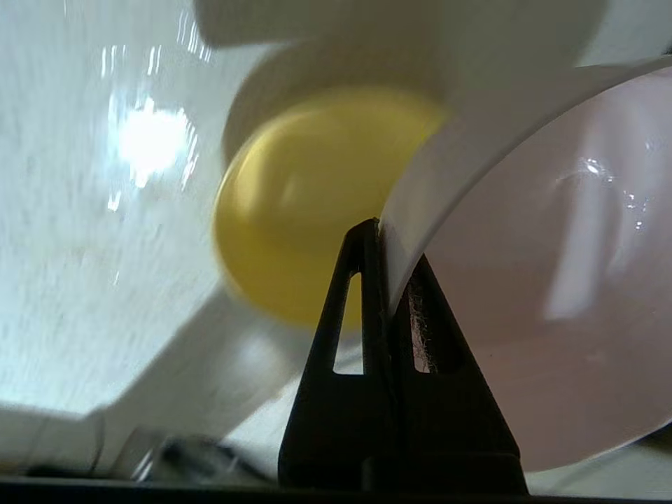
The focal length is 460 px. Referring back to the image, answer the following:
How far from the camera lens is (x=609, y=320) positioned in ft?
0.546

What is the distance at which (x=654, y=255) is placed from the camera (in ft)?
0.510

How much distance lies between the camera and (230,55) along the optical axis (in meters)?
0.203

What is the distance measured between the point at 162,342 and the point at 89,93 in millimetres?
150

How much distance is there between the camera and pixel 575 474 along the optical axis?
537mm

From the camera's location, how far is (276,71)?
0.696 ft

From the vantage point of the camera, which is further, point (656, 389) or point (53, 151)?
point (53, 151)

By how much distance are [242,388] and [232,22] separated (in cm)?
23.2

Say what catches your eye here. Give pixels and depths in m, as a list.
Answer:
- pale pink bowl [584,279]: 0.166 m
- yellow bowl [304,204]: 0.251 m

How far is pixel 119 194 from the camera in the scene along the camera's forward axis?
223 millimetres

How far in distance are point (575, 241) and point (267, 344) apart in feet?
0.667

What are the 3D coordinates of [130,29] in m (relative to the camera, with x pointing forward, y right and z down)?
(0.188, -0.085, -0.092)

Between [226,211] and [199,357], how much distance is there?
111mm

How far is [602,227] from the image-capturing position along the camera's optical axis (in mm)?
158

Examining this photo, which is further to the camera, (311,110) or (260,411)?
(260,411)

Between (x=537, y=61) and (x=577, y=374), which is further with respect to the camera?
(x=537, y=61)

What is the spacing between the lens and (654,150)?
14.1cm

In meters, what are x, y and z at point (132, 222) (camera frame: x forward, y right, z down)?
(0.232, -0.105, -0.015)
